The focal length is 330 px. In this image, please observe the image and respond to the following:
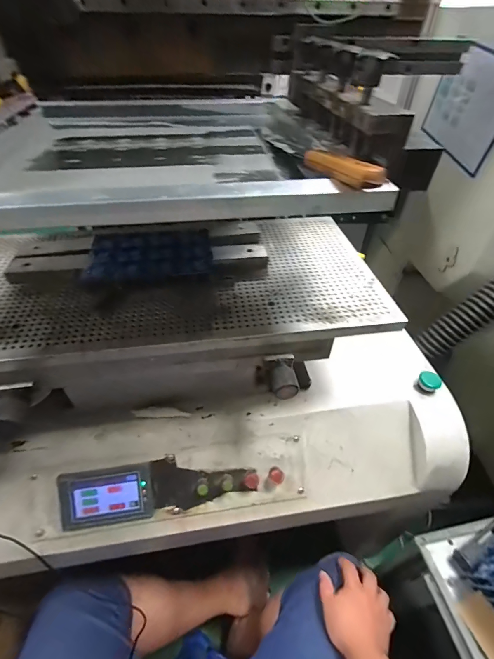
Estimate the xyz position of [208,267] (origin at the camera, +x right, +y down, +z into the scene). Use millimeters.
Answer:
(-60, -97, 510)

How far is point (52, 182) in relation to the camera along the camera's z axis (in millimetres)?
330

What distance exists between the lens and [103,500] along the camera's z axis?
1.704 ft

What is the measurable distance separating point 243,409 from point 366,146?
0.416 metres

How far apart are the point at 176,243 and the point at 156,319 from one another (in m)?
0.160

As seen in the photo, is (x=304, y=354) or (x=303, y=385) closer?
(x=304, y=354)

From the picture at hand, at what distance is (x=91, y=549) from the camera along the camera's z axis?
53.9 centimetres

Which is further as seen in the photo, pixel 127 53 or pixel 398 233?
pixel 398 233

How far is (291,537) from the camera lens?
1.008 metres

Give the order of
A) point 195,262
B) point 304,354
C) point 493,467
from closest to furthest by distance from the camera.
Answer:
point 304,354 < point 195,262 < point 493,467

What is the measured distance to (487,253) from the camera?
2.640 feet

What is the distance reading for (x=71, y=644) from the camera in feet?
1.794

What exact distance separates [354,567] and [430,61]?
0.915 meters

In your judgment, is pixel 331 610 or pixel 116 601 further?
pixel 116 601

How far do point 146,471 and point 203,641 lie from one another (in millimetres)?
734

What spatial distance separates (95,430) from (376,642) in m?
0.515

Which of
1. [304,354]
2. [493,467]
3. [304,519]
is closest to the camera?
[304,354]

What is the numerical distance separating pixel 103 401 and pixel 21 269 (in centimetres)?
24.0

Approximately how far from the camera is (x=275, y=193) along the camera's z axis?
0.274 meters

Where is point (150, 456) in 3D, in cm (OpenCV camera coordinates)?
(-15.7, 20.6, 52.9)

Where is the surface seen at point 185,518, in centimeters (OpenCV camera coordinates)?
(-10.1, 31.1, 53.5)

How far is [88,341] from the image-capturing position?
1.334ft

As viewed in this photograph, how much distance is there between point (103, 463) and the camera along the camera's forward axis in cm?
51.4
